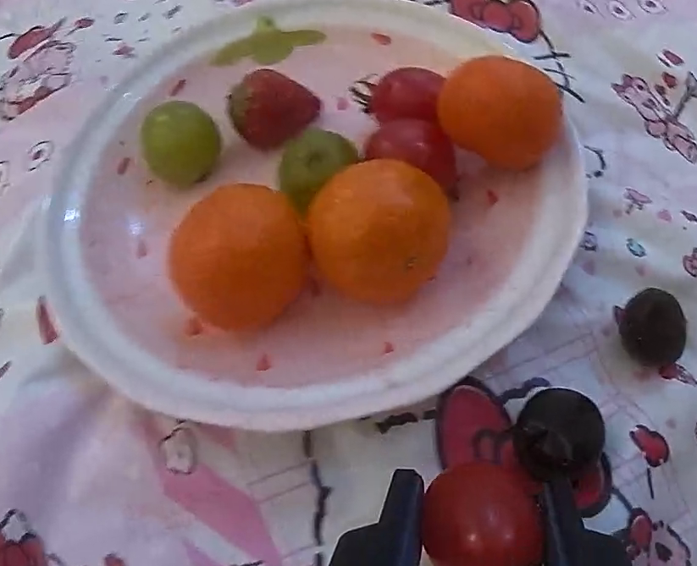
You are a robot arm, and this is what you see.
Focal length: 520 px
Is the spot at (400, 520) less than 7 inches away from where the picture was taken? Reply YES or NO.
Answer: YES
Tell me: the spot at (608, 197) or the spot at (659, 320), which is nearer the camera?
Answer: The spot at (659, 320)
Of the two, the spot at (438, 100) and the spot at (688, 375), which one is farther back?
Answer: The spot at (438, 100)
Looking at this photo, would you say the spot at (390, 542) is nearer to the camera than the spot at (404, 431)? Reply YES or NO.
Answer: YES
